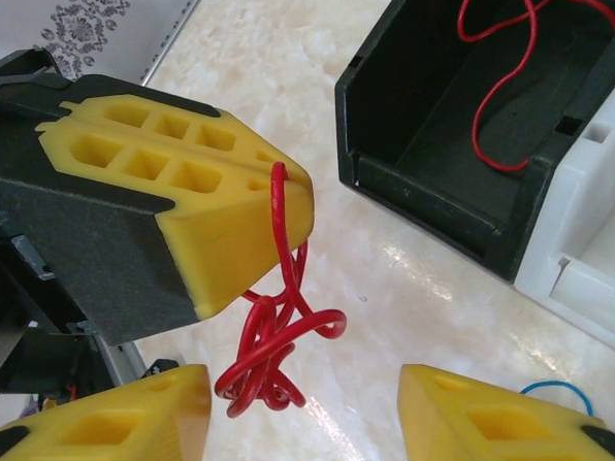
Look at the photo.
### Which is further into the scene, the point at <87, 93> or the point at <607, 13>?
The point at <607, 13>

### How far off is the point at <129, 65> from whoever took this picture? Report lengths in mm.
Roughly 604 mm

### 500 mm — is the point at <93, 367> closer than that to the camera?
Yes

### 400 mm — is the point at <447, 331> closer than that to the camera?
Yes

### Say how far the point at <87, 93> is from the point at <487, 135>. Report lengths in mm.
Roughly 218 mm

